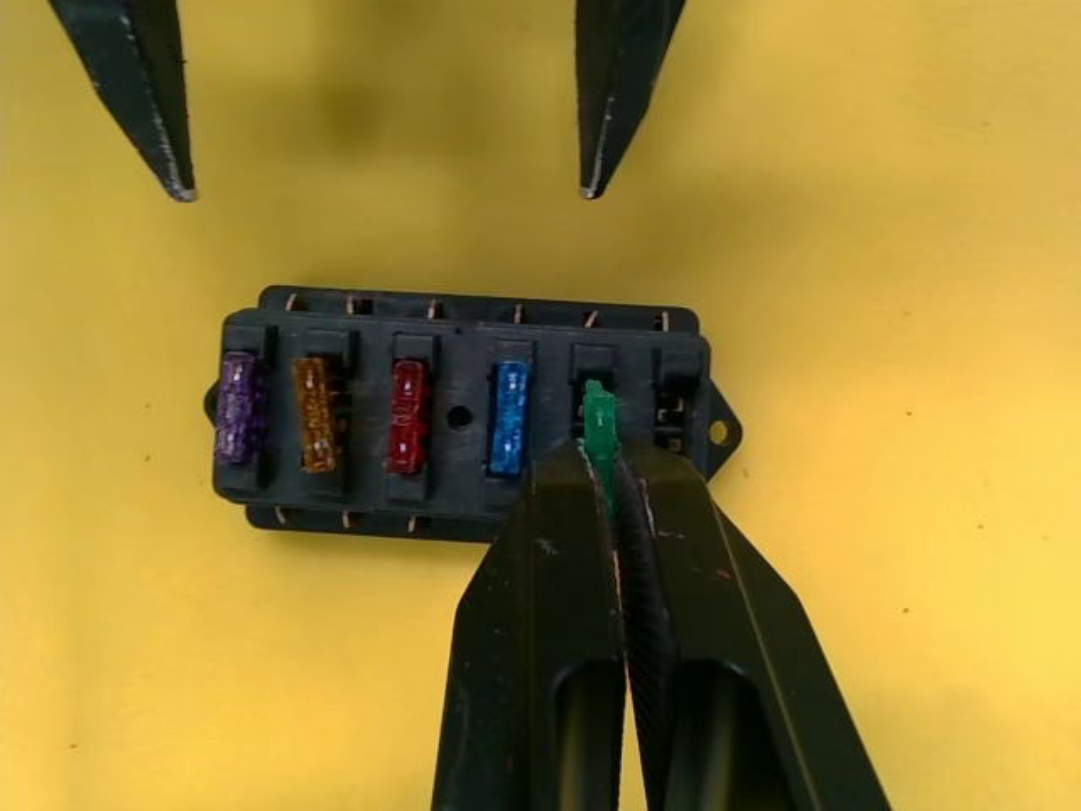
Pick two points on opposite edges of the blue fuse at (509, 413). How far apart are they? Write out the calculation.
True span ≈ 1.9 cm
Endpoints: (505, 476), (513, 361)
Apparent span = √((513 − 505)² + (476 − 361)²) = 115 px
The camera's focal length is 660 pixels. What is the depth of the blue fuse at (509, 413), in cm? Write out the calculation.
Depth = focal length × true span / apparent span = 660 × 1.9 / 115 = 10.9 cm
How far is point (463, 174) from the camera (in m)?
0.14
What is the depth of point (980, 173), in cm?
14.5
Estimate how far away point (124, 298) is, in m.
0.14
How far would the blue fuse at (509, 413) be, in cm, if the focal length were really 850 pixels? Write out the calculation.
Depth = focal length × true span / apparent span = 850 × 1.9 / 115 = 14.0 cm
